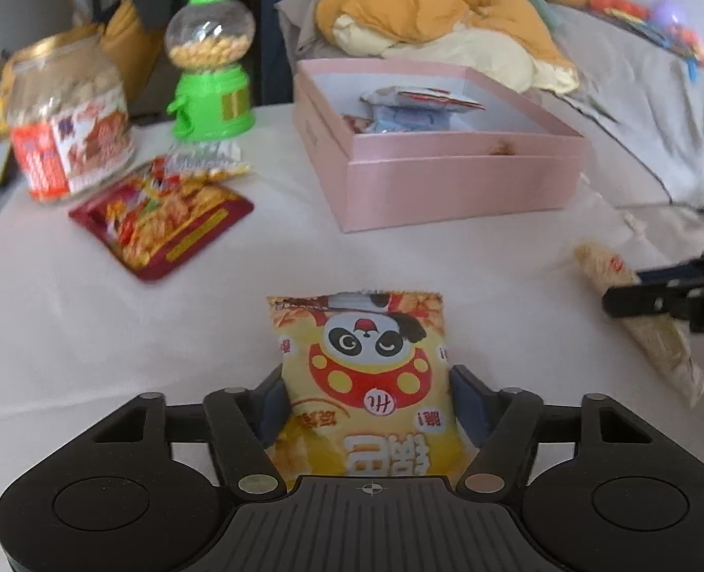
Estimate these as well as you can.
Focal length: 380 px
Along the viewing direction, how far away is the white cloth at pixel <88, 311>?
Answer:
18.6 cm.
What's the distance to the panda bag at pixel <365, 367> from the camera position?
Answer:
13.3 cm.
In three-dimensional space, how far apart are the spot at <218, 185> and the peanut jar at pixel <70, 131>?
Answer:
14.2 cm.
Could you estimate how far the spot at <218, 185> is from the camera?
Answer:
26.7 cm.
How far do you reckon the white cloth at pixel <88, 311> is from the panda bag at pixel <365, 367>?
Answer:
16.8 cm.
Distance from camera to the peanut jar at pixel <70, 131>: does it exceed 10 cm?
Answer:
Yep.
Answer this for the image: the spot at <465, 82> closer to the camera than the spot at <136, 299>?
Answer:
Nope.
